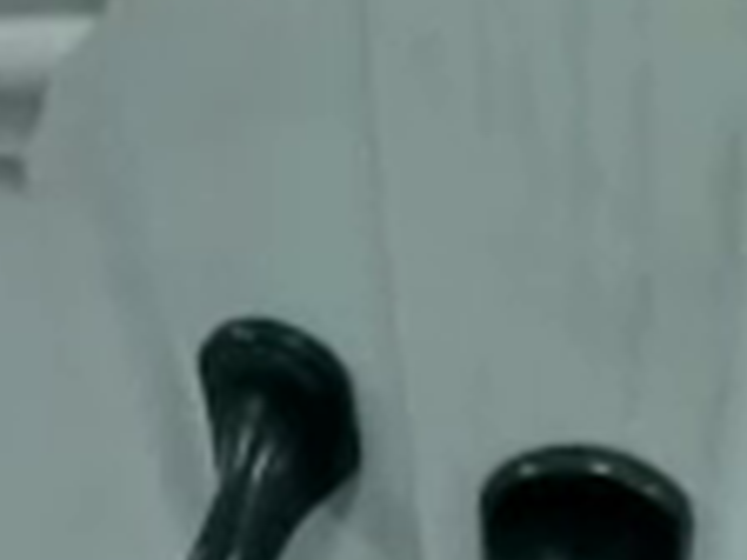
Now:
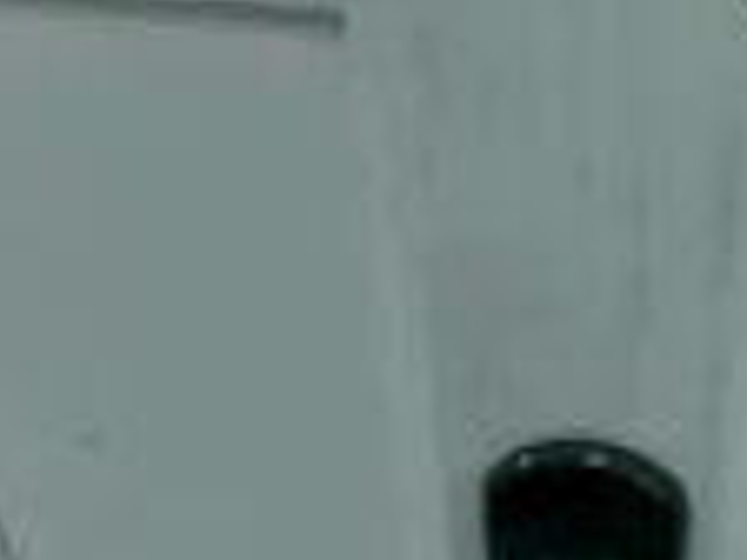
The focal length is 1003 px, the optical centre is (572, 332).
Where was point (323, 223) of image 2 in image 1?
[48, 435]
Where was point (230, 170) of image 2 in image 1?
out of view
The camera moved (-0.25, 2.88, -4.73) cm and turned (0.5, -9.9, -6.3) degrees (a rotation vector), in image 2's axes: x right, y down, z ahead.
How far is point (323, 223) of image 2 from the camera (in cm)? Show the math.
Match in image 1: (48, 435)
Lens distortion: too large to triangulate
Depth ≈ 18.4 cm
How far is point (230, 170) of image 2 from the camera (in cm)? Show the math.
Match in image 1: out of view, so can't triangulate
Depth ≈ 18.8 cm
